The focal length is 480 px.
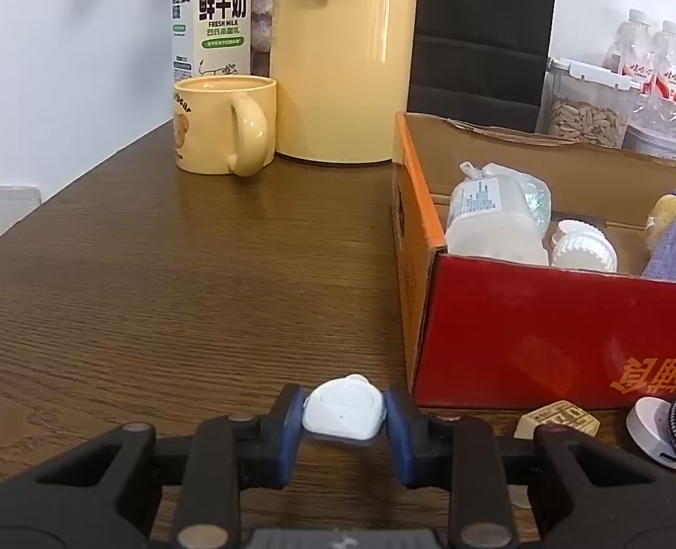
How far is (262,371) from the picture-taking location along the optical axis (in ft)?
0.679

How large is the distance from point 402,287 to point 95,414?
0.522 ft

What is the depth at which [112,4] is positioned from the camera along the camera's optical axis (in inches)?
24.09

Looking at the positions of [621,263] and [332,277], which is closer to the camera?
[332,277]

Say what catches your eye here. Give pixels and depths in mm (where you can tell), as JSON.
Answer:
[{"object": "white round charger", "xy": [654, 427], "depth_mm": 160}, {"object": "white ribbed lid", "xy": [582, 251], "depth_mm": 255}, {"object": "brown wooden table", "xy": [122, 297], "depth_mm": 247}, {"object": "small tan block", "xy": [559, 420]}, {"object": "yellow thermos jug", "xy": [345, 25], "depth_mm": 383}, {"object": "yellow mug", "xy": [226, 134], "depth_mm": 386}]

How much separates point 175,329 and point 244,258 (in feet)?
0.251

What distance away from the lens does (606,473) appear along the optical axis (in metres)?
0.078

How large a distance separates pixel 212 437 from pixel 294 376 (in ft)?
0.381

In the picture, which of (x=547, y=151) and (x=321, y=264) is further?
(x=547, y=151)

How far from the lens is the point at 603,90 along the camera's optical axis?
1.592 ft

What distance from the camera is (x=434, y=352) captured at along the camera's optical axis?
0.569 feet

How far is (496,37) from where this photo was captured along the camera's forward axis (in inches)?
19.55

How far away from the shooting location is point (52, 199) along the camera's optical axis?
0.361 m

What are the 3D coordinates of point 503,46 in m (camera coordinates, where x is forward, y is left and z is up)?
(0.499, -0.192, 0.268)

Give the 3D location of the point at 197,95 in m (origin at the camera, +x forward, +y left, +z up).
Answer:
(0.375, 0.118, 0.150)

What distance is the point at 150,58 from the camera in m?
0.654

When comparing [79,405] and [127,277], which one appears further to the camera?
[127,277]

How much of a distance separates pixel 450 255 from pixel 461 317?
2.4cm
